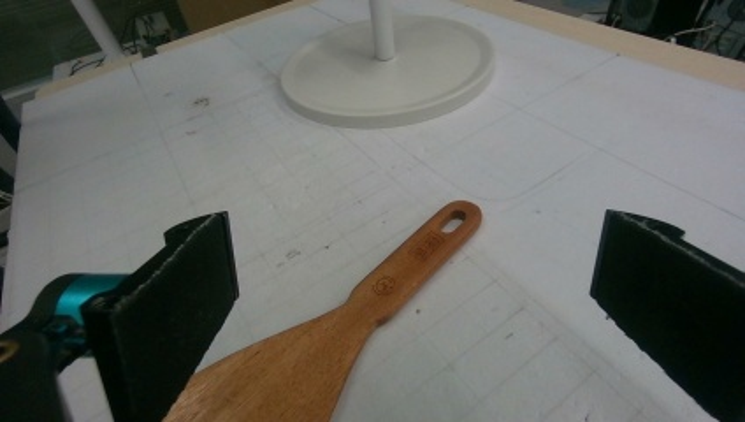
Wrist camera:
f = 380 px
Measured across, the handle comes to 0.9 inches.
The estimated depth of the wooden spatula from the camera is 6.7 inches.
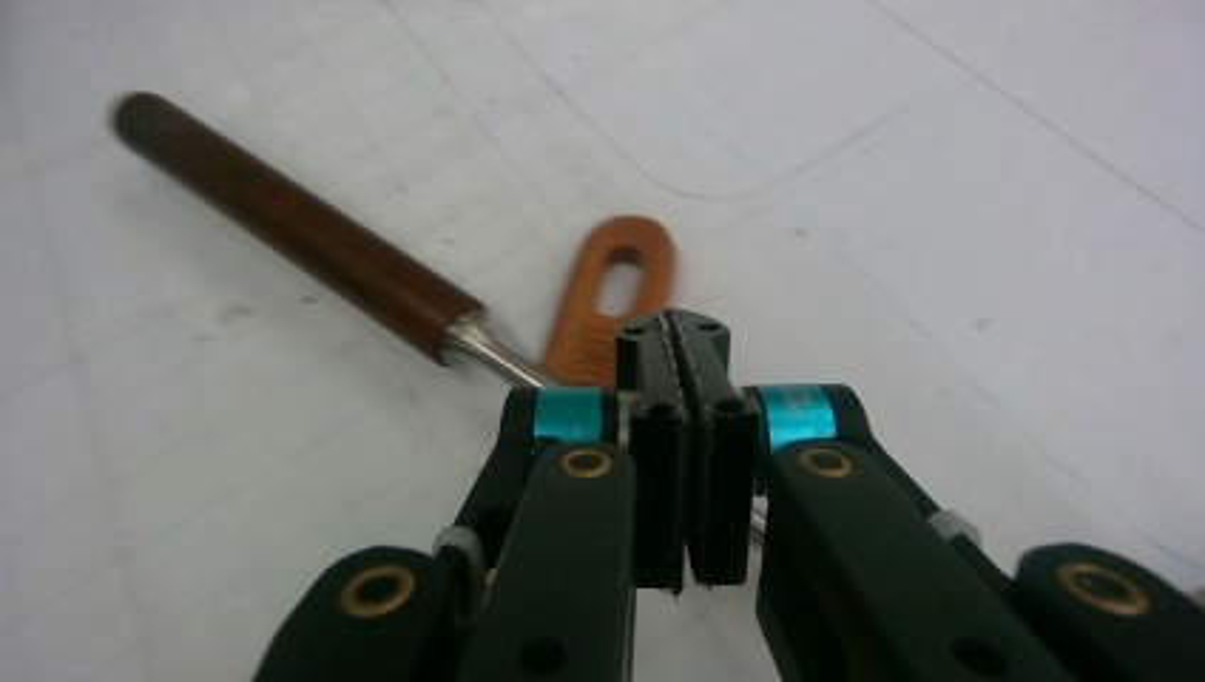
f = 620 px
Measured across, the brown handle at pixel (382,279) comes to 0.6 inches.
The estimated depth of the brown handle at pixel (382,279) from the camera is 5.7 inches.
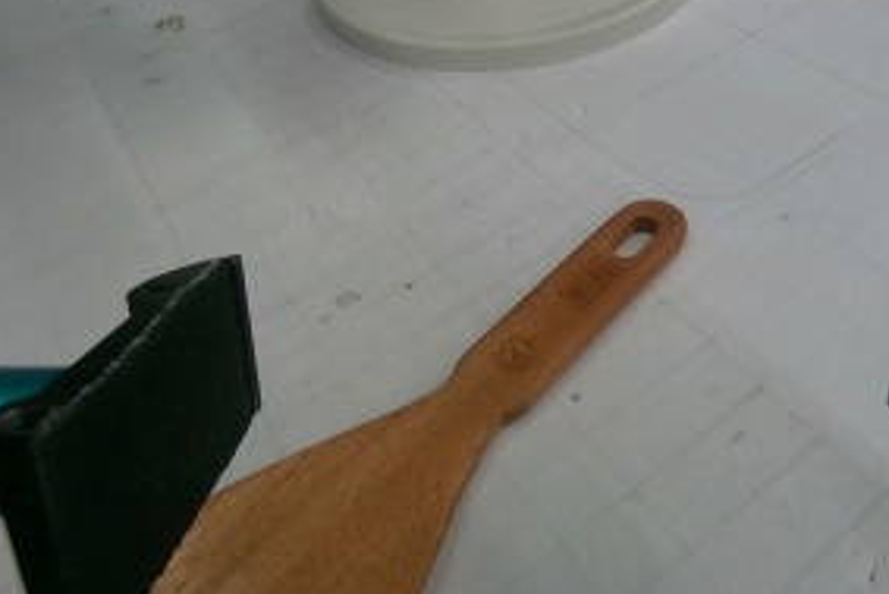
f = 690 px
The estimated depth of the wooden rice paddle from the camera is 6.6 inches.
